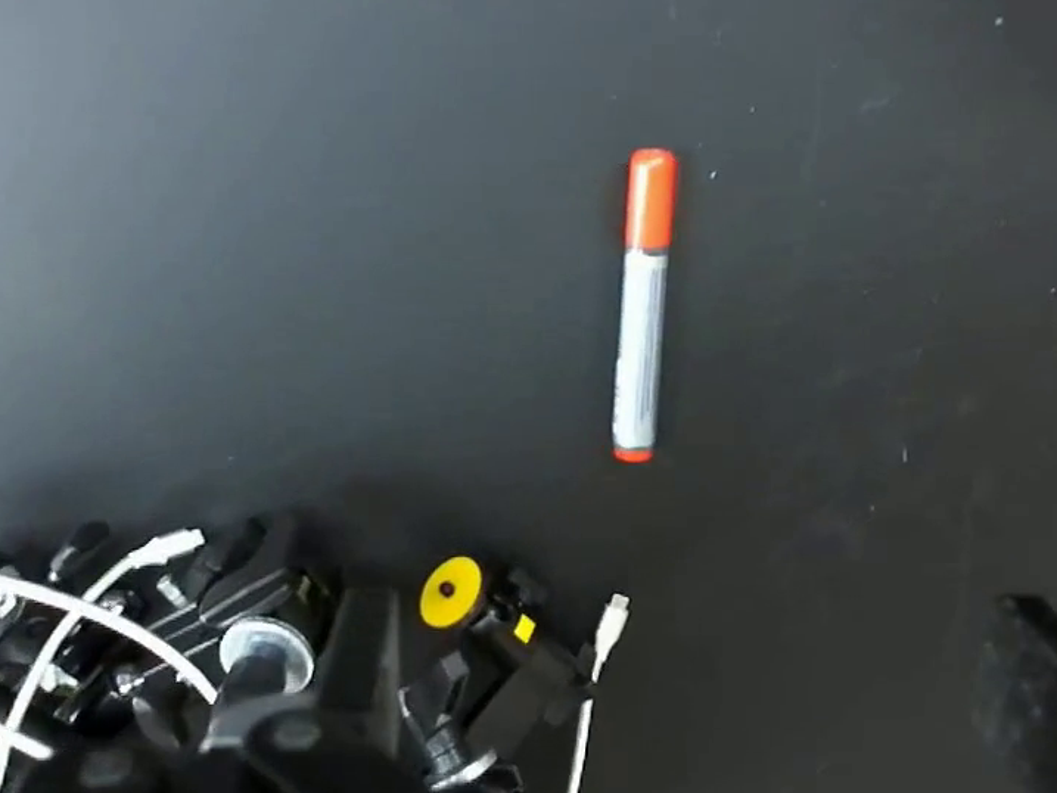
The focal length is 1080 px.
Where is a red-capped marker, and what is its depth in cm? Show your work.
Pixel: (643, 305)
Edge pixels: (634, 462), (653, 149)
Size in pixels = sqrt((653 - 634)^2 + (462 - 149)^2) = 314 px
Real size ≈ 13.1 cm
Distance = focal length * real size / size in pixels = 1080 * 13.1 / 314 = 45.1 cm
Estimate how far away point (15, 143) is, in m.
0.423
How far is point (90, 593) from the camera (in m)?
0.465
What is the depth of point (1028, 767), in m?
0.145
